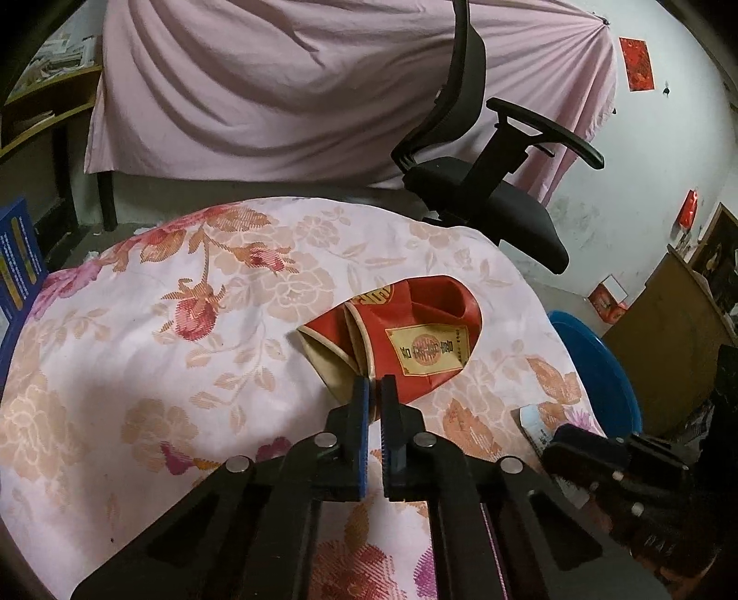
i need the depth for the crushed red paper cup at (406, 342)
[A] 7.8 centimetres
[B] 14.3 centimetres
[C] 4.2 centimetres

B

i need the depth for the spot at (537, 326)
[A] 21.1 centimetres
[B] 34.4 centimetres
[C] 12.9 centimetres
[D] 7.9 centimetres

A

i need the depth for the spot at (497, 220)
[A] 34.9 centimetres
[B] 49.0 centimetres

B

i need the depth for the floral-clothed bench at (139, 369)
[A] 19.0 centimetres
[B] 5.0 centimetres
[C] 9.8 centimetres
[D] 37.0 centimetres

C

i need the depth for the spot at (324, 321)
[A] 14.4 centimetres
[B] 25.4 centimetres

A

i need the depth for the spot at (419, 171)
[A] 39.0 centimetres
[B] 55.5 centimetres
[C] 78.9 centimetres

B

